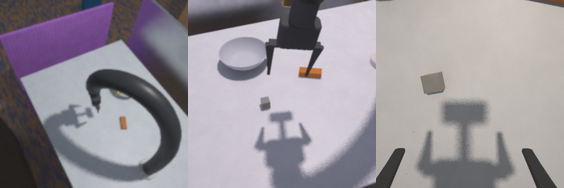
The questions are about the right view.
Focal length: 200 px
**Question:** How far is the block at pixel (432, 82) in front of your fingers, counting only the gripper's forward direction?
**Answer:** 12.0 centimetres in the pointing direction.

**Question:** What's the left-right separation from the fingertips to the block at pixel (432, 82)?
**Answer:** About 3.8 centimetres to the left, I think.

